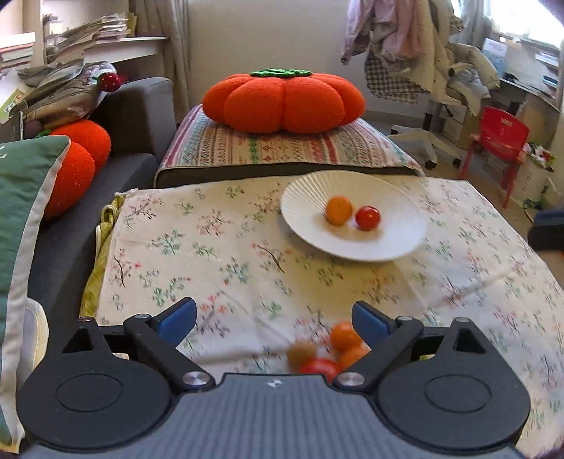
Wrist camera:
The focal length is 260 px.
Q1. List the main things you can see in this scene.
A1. Table with floral cloth, white bowl, small round fruit-like items, pumpkin cushions, striped cushion, dark sofa, chairs, clothes, papers, black gripper

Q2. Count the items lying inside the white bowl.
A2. Two items

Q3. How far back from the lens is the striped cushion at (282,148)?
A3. 18.9 inches.

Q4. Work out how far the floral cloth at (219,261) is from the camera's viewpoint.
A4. 13.0 inches.

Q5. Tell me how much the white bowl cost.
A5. Can't tell from the photo

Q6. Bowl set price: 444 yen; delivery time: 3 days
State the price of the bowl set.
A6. 444 yen

